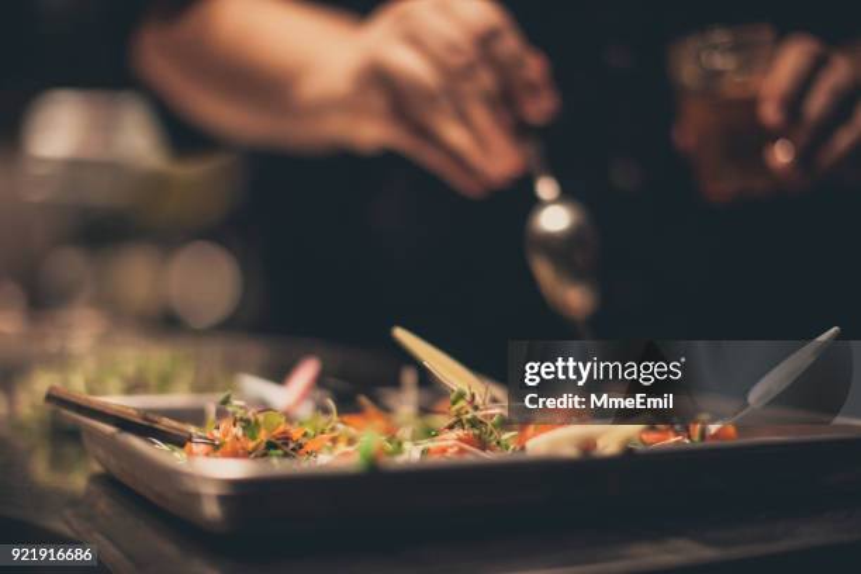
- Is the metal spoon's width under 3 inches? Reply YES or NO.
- YES
